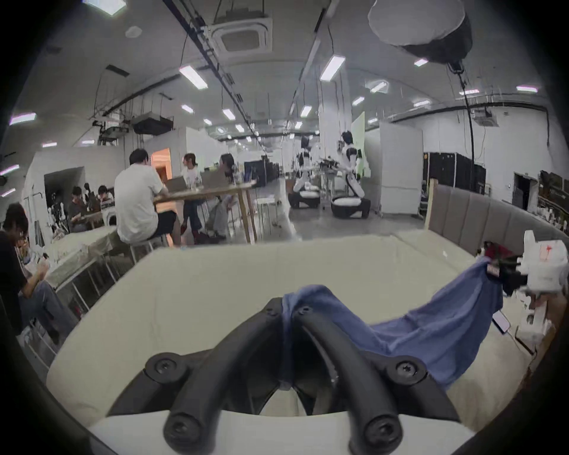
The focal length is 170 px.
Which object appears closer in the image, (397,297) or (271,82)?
(397,297)

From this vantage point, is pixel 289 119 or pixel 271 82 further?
pixel 289 119

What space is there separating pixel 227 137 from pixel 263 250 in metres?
8.233

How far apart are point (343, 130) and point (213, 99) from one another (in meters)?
5.681

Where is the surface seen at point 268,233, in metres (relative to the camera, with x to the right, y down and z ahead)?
(-0.232, 0.085, 2.403)

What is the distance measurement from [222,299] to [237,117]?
852.8 cm

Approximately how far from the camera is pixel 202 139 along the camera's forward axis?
6423 millimetres

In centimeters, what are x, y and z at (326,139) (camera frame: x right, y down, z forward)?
(141.1, -303.4, 516.8)

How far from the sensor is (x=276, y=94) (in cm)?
632.7

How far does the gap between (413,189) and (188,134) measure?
749.3cm

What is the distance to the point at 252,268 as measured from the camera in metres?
0.718

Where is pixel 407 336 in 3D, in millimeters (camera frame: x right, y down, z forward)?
(323, 287, 307)

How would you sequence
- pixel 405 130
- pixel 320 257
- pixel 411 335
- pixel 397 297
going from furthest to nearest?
1. pixel 405 130
2. pixel 320 257
3. pixel 397 297
4. pixel 411 335

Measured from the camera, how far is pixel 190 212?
226.2 cm

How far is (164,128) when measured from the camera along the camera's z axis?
187.21 inches

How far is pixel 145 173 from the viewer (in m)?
1.028

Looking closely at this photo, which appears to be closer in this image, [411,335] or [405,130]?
[411,335]

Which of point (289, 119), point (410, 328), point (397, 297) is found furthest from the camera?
point (289, 119)

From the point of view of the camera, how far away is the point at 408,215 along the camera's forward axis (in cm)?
291.1

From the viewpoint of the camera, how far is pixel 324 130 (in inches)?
199.57

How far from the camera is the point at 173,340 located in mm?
343

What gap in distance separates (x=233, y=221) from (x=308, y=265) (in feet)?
8.225

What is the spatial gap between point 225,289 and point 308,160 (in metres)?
3.275
